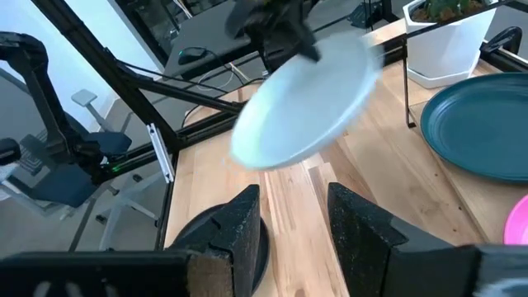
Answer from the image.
Q: For alignment with the pink plate at pixel (516, 228), how should the TCP move sideways and vertically in the tool frame in inches?
A: 9.1 to the right; 4.2 down
Q: Is the fingertip distance to the dark plate at pixel (473, 120) shorter than 20 inches? (yes/no)
A: yes
Q: Ignoring left-right and up-down, how far ahead of the fingers along the approach axis is the pink plate at pixel (516, 228) in inches?
A: 4.7
